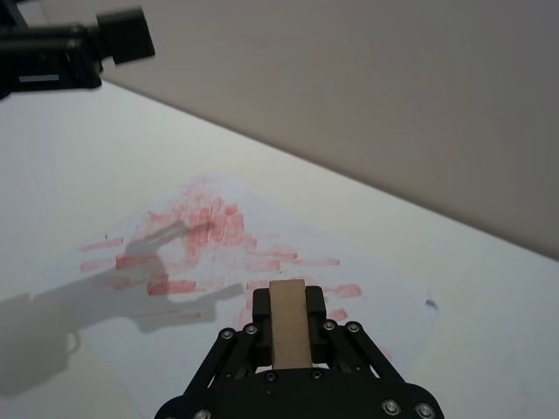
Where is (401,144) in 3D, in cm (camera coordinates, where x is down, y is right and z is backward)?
(-6.8, 12.5, -35.6)

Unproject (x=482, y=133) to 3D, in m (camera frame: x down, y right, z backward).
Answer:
(-0.069, 0.181, -0.306)

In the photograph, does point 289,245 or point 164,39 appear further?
point 164,39

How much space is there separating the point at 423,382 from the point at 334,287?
3.67 inches

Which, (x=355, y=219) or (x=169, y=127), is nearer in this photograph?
(x=355, y=219)

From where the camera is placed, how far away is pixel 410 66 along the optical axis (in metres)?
0.31

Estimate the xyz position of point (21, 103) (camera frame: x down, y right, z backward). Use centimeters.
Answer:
(-16.9, -41.4, -54.1)

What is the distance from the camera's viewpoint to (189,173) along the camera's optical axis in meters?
0.40

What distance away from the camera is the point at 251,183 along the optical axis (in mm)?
389

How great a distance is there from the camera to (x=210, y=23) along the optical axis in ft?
1.38

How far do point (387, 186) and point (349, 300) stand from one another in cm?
16.2

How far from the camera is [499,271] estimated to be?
0.30 m

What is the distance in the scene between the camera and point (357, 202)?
0.37 m

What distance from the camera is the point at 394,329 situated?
26.5cm

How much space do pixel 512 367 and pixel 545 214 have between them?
14.7 cm

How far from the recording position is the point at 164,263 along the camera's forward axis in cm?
30.8

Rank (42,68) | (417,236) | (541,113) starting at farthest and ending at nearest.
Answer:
(417,236) > (541,113) > (42,68)

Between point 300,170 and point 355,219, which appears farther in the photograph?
point 300,170

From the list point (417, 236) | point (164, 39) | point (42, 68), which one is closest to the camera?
point (42, 68)

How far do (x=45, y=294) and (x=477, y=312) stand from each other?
0.36 metres

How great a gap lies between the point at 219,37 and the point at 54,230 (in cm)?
29.2

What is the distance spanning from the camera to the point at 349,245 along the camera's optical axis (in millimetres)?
324

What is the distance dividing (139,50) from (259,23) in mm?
259
